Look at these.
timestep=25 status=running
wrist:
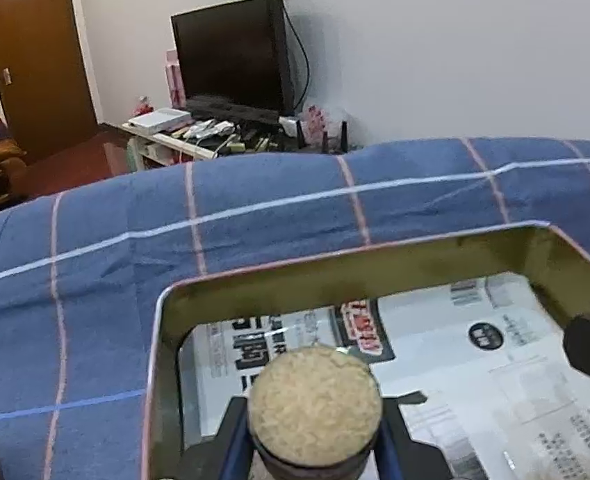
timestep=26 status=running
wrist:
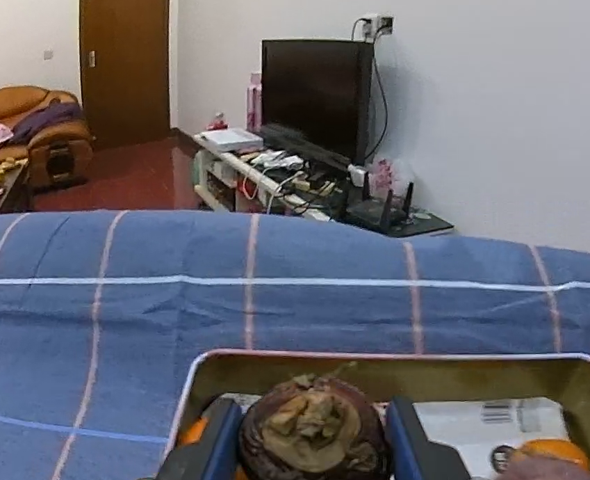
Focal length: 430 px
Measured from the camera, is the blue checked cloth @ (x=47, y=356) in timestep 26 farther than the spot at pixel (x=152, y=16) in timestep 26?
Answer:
No
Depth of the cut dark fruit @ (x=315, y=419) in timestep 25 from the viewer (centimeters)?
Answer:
About 9.4 centimetres
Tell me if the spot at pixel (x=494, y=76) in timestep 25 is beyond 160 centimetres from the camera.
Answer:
No
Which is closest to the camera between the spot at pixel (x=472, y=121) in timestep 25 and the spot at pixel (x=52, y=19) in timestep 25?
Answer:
The spot at pixel (x=472, y=121) in timestep 25
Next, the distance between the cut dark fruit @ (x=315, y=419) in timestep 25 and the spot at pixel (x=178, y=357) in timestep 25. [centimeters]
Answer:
About 11.2 centimetres
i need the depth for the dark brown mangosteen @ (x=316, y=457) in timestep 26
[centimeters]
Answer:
About 9.2 centimetres
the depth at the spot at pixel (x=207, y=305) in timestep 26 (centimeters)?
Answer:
About 22.5 centimetres
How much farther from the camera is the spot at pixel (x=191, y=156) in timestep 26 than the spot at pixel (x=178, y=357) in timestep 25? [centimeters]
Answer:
350.3 centimetres
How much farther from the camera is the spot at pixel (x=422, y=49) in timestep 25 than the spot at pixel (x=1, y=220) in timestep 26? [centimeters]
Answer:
84.5 centimetres
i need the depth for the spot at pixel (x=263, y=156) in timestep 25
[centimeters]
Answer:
About 26.1 centimetres
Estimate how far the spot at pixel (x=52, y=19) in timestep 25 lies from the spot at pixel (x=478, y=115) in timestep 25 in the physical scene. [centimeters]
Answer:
About 399.8 centimetres
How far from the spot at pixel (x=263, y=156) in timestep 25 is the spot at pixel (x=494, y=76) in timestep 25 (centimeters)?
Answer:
About 96.5 centimetres
